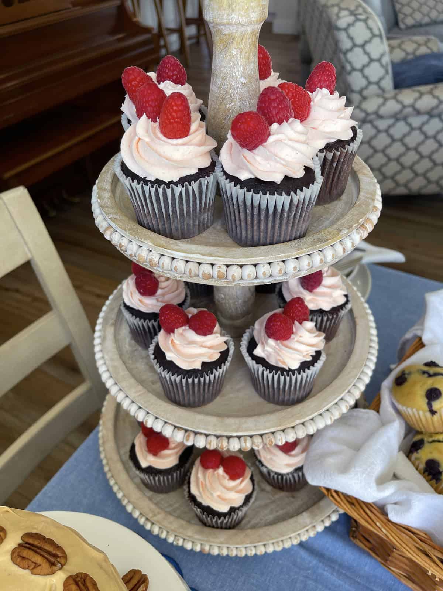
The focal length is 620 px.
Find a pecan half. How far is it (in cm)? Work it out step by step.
Pixel: (39, 554)
Endpoints: (13, 549), (67, 561)
Apparent span = √((67 - 13)² + (561 - 549)²) = 55 px
Real span ≈ 2.8 cm
Distance from the camera = focal length · real span / apparent span = 620 · 2.8 / 55 = 31.6 cm
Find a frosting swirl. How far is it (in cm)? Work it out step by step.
Pixel: (166, 150)
Endpoints: (121, 151), (215, 145)
Apparent span = √((215 - 121)² + (151 - 145)²) = 94 px
Real span ≈ 6.4 cm
Distance from the camera = focal length · real span / apparent span = 620 · 6.4 / 94 = 42.2 cm
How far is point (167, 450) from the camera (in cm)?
55.3
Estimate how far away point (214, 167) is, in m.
0.435
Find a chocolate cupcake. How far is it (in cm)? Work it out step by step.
Pixel: (190, 356)
Endpoints: (185, 311), (197, 405)
Apparent span = √((197 - 185)² + (405 - 311)²) = 95 px
Real span ≈ 7.4 cm
Distance from the camera = focal length · real span / apparent span = 620 · 7.4 / 95 = 48.3 cm
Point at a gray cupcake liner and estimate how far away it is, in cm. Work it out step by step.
Pixel: (266, 212)
Endpoints: (225, 213), (311, 209)
Apparent span = √((311 - 225)² + (213 - 209)²) = 86 px
Real span ≈ 5.9 cm
Distance from the camera = focal length · real span / apparent span = 620 · 5.9 / 86 = 42.5 cm
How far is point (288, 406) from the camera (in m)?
0.492
